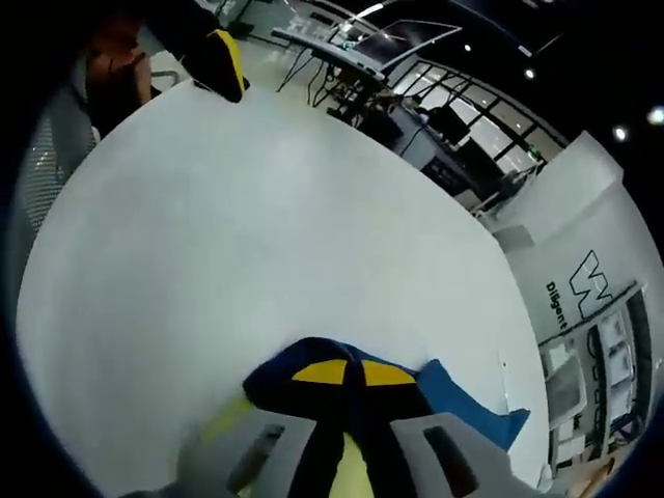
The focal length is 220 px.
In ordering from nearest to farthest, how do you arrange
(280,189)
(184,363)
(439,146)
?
(184,363) < (280,189) < (439,146)

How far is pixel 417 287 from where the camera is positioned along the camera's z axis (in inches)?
8.90

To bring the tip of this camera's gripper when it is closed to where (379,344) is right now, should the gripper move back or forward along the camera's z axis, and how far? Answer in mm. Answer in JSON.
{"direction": "forward", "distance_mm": 30}

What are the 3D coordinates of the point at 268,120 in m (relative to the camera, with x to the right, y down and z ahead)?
(-0.100, -0.184, 0.236)

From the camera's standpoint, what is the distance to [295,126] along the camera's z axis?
0.266 metres

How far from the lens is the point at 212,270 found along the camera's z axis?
11.4 centimetres

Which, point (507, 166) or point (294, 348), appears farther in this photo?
point (507, 166)

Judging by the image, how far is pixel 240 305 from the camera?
0.375 ft

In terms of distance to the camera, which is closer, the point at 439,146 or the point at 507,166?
the point at 439,146

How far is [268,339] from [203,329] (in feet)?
0.123

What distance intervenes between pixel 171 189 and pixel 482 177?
9.263 feet

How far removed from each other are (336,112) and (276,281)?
3.228 metres

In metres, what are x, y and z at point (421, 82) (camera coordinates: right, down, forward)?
(2.100, -4.776, 4.185)

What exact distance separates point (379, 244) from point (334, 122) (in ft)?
0.938

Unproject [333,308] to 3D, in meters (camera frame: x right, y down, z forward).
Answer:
(-0.007, 0.035, 0.152)

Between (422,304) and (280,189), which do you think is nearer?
(280,189)

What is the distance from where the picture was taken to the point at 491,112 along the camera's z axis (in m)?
2.670

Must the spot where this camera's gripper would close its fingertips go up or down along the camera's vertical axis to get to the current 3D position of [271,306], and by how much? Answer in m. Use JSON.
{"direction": "up", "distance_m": 0.027}

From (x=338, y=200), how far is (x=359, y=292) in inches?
4.03

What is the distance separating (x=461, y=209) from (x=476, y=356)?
49.2 cm

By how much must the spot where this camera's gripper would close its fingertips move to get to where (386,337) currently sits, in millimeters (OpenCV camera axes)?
(23, 7, 38)

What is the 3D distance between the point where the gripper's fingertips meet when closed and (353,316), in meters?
0.033

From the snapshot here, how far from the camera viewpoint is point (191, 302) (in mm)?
97

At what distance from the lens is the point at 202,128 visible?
16.3cm

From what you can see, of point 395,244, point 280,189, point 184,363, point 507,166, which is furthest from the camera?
point 507,166

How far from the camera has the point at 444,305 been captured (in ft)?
0.795

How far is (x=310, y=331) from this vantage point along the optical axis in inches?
5.22
